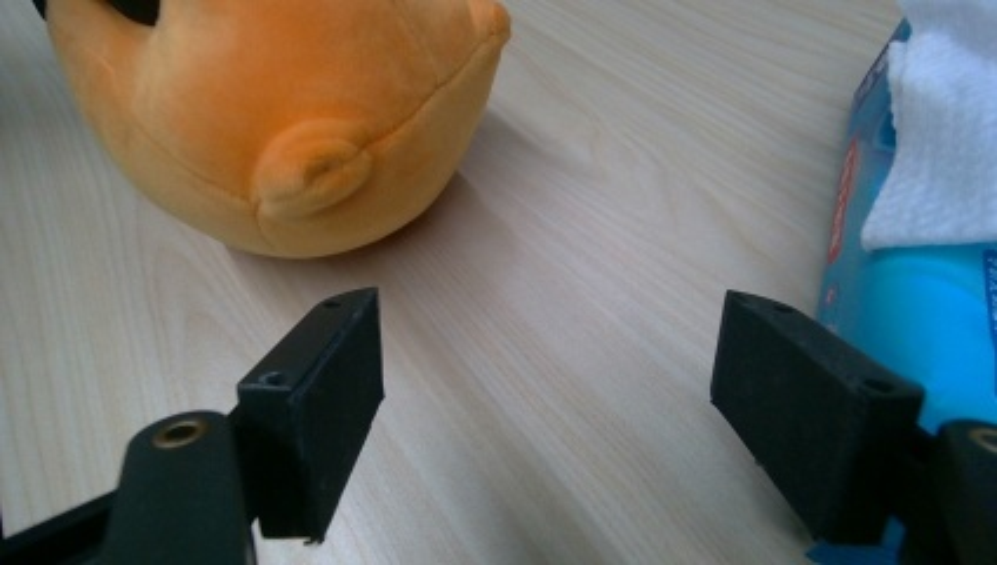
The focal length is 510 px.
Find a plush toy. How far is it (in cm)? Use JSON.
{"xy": [283, 116], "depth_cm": 13.6}
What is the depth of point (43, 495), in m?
0.155
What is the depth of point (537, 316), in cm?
17.7
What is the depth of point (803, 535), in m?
0.130
